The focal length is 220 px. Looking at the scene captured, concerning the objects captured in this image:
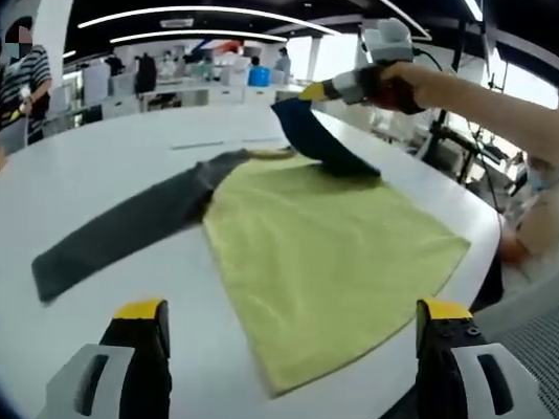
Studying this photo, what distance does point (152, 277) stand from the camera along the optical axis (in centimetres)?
19.9

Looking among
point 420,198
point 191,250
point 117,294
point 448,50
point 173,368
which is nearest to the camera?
point 173,368

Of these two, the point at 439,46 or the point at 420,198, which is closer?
the point at 420,198

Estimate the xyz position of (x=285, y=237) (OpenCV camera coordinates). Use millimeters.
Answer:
(7, 33, 268)

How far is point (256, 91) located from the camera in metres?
2.246

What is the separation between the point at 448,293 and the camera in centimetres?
20.0

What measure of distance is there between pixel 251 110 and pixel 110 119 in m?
0.675

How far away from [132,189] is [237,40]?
21.766 ft

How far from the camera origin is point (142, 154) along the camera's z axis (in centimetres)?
43.4

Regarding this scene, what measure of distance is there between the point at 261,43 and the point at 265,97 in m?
4.521

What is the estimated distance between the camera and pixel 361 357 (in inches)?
5.79

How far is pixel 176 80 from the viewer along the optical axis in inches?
177.87

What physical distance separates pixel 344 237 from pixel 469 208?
1.297 ft

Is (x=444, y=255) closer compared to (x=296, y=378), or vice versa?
(x=296, y=378)

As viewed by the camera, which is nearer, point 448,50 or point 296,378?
point 296,378

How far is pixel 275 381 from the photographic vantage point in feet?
0.423

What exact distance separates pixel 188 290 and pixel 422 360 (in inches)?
7.87

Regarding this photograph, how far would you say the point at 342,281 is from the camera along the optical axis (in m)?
0.220

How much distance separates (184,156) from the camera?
437 mm

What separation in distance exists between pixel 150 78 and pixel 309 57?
4.884 m

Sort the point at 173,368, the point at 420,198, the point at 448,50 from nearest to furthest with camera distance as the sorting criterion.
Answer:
the point at 173,368
the point at 420,198
the point at 448,50

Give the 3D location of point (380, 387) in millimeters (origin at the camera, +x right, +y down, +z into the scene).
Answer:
(79, 143, 122)

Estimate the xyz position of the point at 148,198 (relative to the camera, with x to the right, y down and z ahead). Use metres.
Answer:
(-0.199, -0.017, 0.294)
